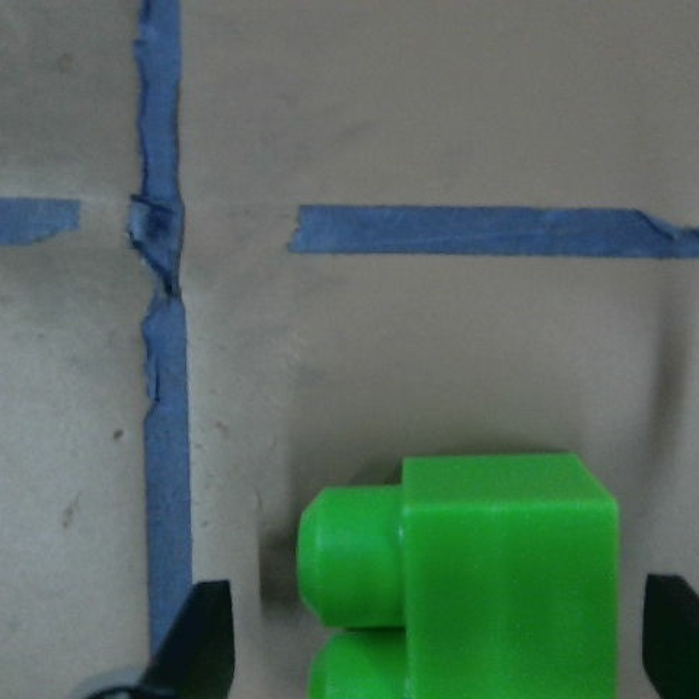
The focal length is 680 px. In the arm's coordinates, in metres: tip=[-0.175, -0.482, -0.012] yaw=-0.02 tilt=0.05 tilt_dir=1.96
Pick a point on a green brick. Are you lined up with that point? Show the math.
Green brick: pixel (476, 575)
Where the gripper would land: (434, 593)
Gap right in the picture ~ 0.006 m
Gap up in the picture ~ 0.020 m
Picture right, in the arm's axes = (cos(yaw), sin(yaw)) = (cos(-0.02), sin(-0.02)) = (1.000, -0.020)
Picture up, in the arm's axes = (-sin(yaw), cos(yaw)) = (0.020, 1.000)
Move = gap right * picture right + gap up * picture up = 0.006 * (1.000, -0.020) + 0.020 * (0.020, 1.000) = (0.006, 0.020) m
Target = tip + move = (-0.175, -0.482) + (0.006, 0.020) = (-0.169, -0.462) m
Length of the move = sqrt(0.006**2 + 0.020**2) = 0.021 m
Lined up (within 0.02 m)? 0.021 >= 0.02, so no
